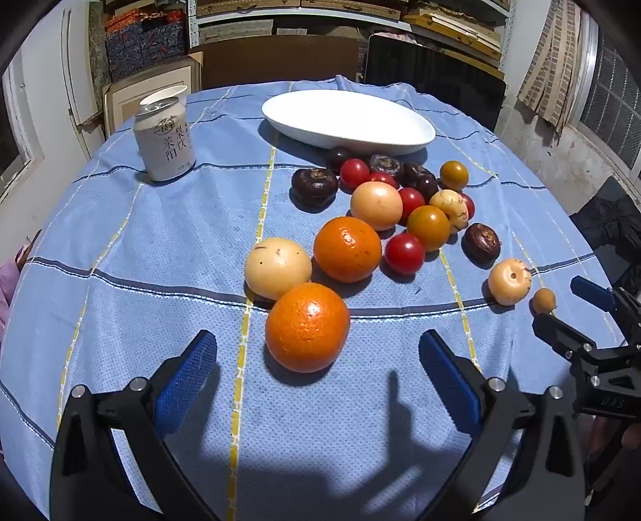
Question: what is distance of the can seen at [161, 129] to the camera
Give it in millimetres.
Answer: Roughly 185 millimetres

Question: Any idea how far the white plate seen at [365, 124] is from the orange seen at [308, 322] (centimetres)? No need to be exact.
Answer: Roughly 36 centimetres

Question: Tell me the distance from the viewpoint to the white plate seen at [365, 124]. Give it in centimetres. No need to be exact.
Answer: Roughly 35 centimetres

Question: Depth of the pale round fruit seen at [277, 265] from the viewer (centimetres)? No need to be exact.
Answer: Roughly 14 centimetres

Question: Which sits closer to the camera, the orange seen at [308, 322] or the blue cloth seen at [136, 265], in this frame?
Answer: The orange

